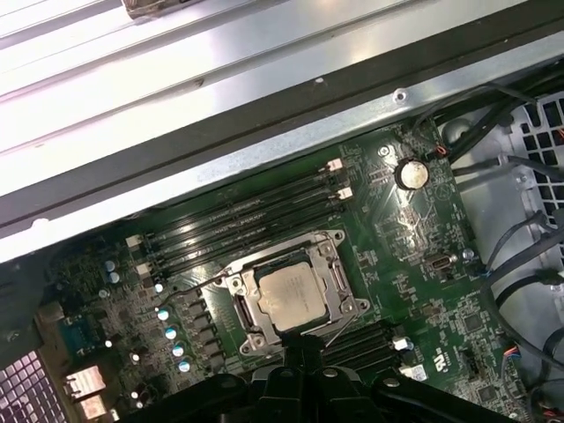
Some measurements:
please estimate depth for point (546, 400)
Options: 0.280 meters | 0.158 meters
0.280 meters
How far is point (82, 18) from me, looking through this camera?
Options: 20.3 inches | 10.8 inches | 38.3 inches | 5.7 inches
10.8 inches
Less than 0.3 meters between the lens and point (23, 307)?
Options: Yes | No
Yes
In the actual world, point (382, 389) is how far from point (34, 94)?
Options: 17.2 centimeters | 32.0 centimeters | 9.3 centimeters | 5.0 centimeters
32.0 centimeters
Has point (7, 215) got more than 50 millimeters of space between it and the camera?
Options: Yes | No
Yes
